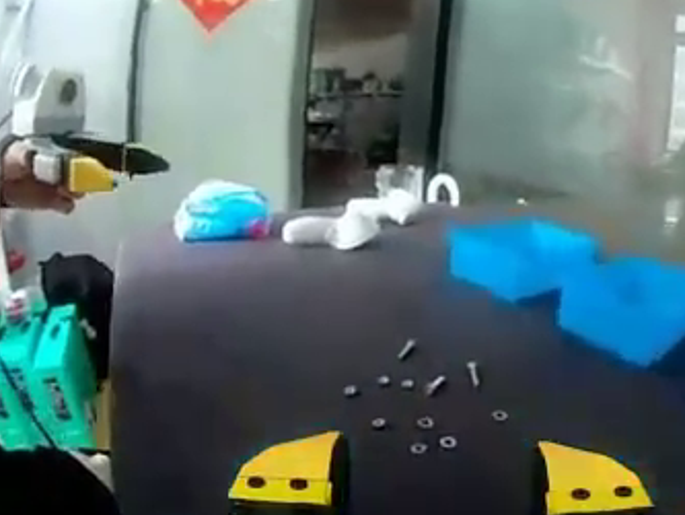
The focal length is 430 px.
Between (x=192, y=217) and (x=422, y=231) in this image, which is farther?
(x=422, y=231)

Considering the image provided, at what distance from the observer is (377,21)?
1578 millimetres

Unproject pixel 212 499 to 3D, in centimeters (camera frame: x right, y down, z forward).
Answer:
(-7.8, 12.9, 20.5)

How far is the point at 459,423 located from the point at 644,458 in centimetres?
12.5

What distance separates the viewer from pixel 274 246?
0.619 m

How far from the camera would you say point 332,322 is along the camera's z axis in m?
0.403

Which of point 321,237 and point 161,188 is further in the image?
point 161,188

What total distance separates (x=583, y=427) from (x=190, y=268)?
459mm

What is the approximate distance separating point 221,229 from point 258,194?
76 mm

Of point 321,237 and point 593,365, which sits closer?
point 593,365

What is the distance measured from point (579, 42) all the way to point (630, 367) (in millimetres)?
586

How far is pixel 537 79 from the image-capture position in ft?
2.312

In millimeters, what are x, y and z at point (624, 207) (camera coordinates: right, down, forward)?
(448, -80, 591)

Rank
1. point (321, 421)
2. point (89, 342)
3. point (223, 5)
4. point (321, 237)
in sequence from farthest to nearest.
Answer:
point (223, 5) → point (89, 342) → point (321, 237) → point (321, 421)

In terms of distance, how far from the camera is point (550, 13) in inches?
25.30

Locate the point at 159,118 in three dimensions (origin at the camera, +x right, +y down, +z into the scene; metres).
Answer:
(-0.767, -0.534, 1.596)

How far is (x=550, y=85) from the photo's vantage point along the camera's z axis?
2.238 ft

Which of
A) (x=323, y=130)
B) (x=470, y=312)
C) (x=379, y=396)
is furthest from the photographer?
(x=323, y=130)

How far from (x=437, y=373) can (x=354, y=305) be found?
0.137m

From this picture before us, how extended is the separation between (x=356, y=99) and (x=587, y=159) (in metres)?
1.336

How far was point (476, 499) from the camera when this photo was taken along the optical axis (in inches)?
7.87

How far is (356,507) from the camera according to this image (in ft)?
0.662

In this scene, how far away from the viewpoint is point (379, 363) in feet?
1.102
